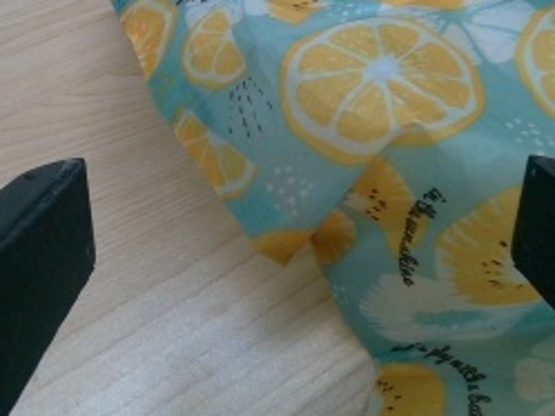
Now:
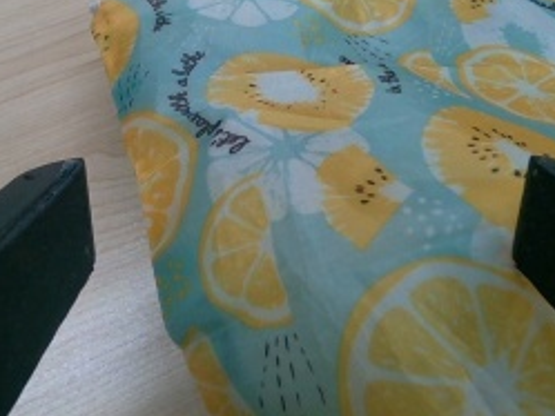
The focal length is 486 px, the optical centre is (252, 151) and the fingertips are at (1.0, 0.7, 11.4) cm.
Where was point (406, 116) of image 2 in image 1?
out of view
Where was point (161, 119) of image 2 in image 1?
out of view
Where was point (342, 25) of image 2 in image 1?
out of view
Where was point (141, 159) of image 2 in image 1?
[136, 32]
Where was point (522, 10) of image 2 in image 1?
out of view
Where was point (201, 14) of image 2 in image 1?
out of view
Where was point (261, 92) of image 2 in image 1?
out of view
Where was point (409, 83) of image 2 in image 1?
out of view
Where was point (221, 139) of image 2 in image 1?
out of view
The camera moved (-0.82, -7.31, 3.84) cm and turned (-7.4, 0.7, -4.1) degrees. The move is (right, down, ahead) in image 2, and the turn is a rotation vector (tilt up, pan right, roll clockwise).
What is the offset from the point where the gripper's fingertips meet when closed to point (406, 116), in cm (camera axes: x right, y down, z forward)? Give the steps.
In image 1: out of view, so can't triangulate
Depth ≈ 12.2 cm
Right of the camera = (x - centre x) · depth / focal length = (406 - 252) · 12.2 / 486 = 3.9 cm
Down from the camera = (y - centre y) · depth / focal length = (116 - 151) · 12.2 / 486 = -0.9 cm
Offset = (right, down, depth) - fingertips = (3.9, -0.9, 12.2) - (1.0, 0.7, 11.4) = (2.9, -1.6, 0.8) cm
Would the fingertips close on that exact spot? maybe
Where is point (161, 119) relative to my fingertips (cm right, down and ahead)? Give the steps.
In image 1: out of view, so can't triangulate
Depth ≈ 13.1 cm
Right of the camera = (x - centre x) · depth / focal length = (161 - 252) · 13.1 / 486 = -2.5 cm
Down from the camera = (y - centre y) · depth / focal length = (119 - 151) · 13.1 / 486 = -0.9 cm
Offset = (right, down, depth) - fingertips = (-2.5, -0.9, 13.1) - (1.0, 0.7, 11.4) = (-3.5, -1.6, 1.7) cm
Would the fingertips close on that exact spot? no
